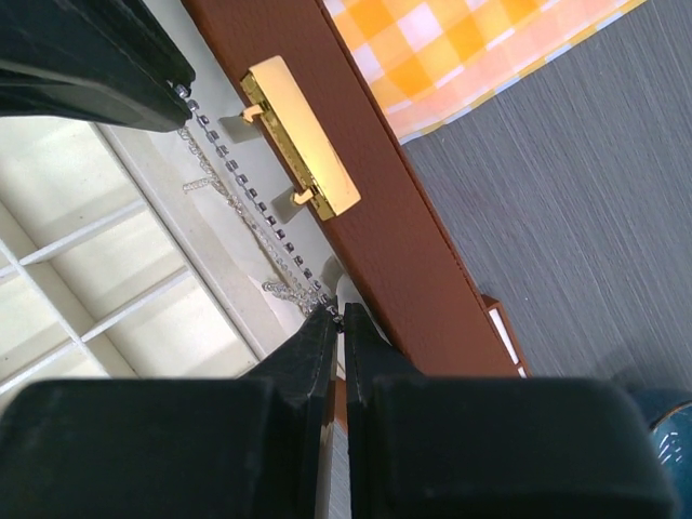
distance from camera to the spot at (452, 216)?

0.337 m

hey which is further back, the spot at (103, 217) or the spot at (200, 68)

the spot at (103, 217)

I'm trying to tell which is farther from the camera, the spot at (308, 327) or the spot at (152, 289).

the spot at (152, 289)

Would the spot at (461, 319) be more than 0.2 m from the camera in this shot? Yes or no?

no

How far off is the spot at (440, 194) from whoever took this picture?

0.332 m

